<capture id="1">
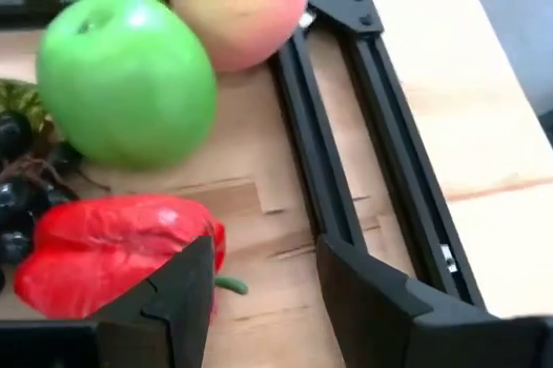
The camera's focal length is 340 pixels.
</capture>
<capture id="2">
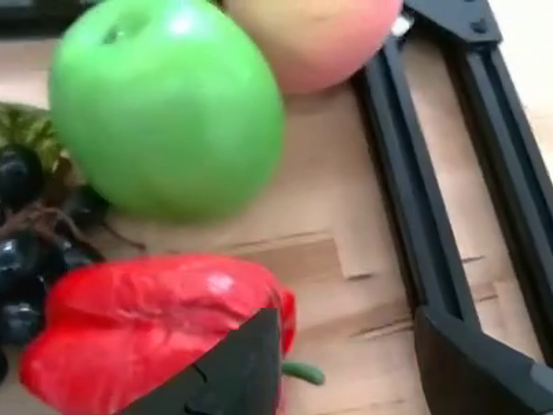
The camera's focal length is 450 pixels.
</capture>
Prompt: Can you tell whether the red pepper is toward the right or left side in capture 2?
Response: left

